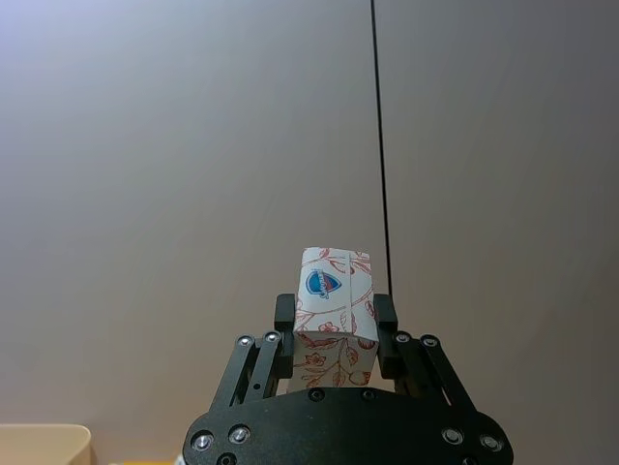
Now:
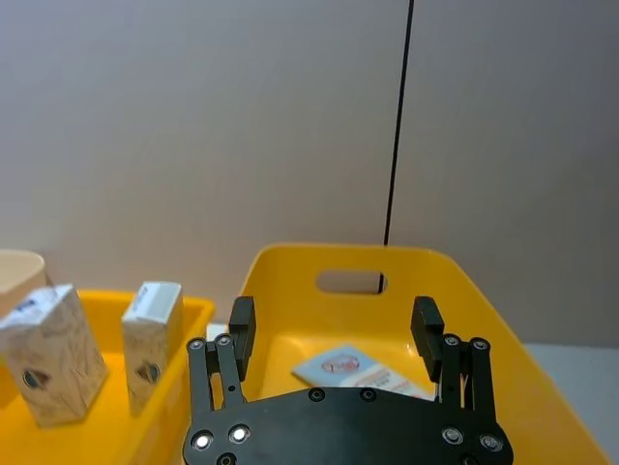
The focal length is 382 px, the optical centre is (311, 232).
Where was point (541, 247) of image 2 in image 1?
[545, 386]
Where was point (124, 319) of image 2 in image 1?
out of view
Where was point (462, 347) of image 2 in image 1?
on the gripper
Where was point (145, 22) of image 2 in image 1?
[182, 232]
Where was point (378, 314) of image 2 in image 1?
out of view
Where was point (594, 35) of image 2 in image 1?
[535, 207]
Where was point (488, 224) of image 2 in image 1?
[489, 368]
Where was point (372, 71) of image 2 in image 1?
[362, 250]
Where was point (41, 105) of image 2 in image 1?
[100, 298]
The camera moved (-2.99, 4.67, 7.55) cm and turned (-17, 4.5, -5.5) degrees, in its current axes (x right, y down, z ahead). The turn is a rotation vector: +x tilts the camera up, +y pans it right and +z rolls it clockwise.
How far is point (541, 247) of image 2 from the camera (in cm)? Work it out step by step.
In image 1: (545, 386)
Lens distortion: small
Without the rotation = (545, 386) rotated by (17, -4.5, 5.5) degrees = (481, 279)
Shift in x = 481 - 541 = -60 px
Pixels from centre = 481 - 311 = 170 px
Depth = (focal length * move right - pixels from centre * move ahead) / shift = (382 * (-2.99) - 170 * 7.55) / (-60) = (-1142.18 - 1283.5) / (-60) = -2425.68 / (-60) = 40.4 cm
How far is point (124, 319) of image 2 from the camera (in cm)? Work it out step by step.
In image 1: out of view, so can't triangulate
Estimated depth: about 29.4 cm
